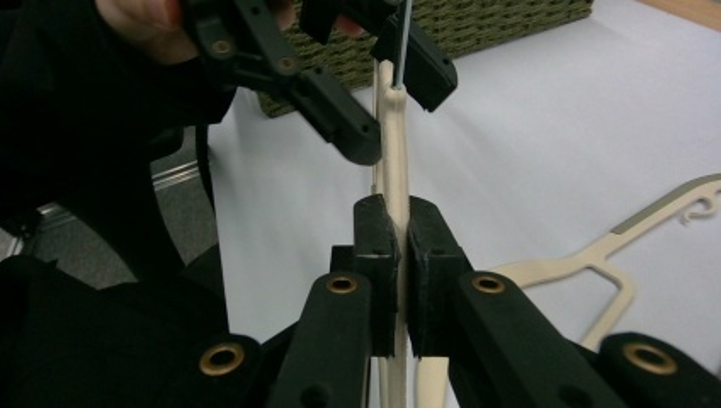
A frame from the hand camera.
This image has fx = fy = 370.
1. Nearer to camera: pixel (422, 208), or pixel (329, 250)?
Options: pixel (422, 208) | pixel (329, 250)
pixel (422, 208)
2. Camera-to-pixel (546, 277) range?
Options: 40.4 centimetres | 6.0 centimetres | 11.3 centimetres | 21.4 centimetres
21.4 centimetres
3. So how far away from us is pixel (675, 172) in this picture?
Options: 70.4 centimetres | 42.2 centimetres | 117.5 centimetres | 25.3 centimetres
25.3 centimetres
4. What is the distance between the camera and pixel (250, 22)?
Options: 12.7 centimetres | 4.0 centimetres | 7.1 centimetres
12.7 centimetres
